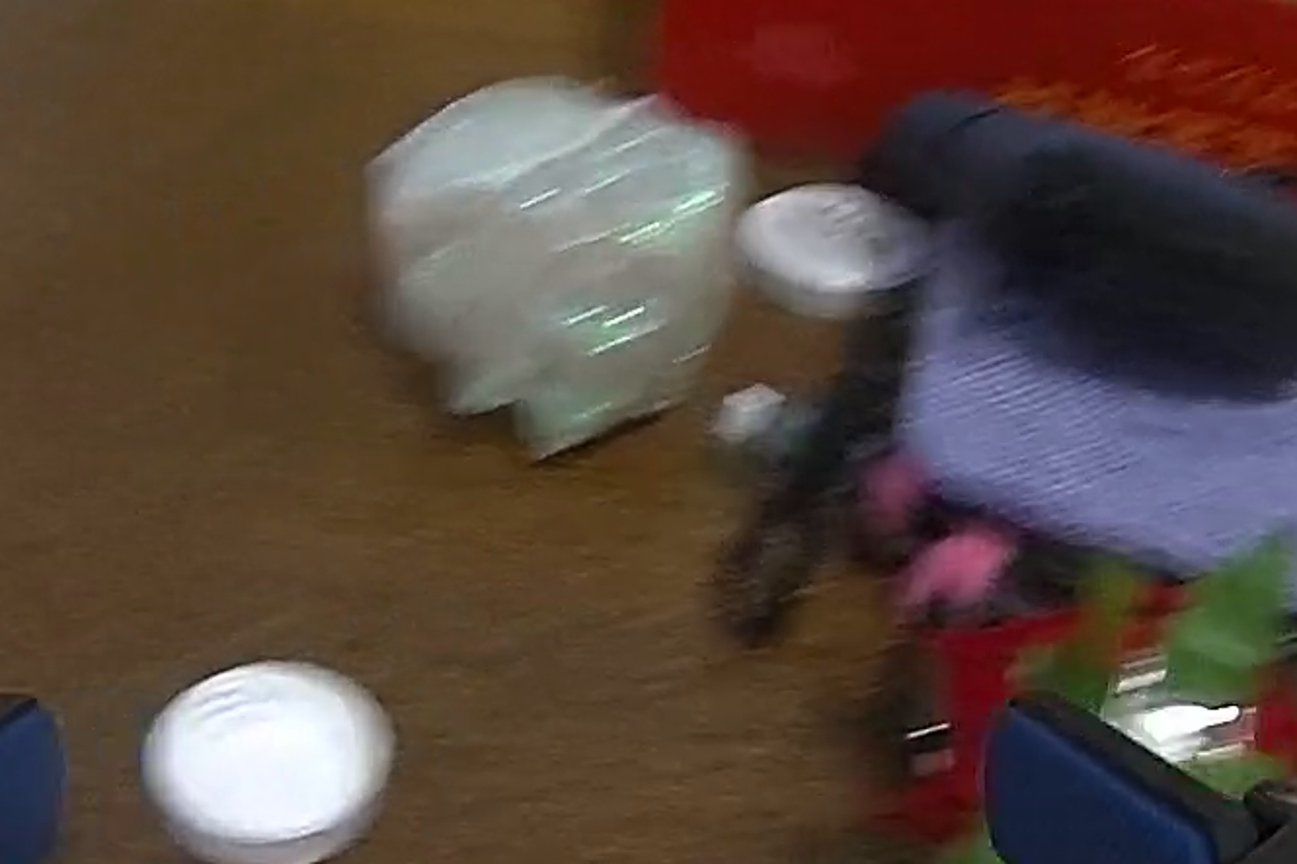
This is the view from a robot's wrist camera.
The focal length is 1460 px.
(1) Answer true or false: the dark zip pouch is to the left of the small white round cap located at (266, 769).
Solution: False.
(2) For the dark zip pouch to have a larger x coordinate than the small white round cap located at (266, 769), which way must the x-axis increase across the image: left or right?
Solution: Right.
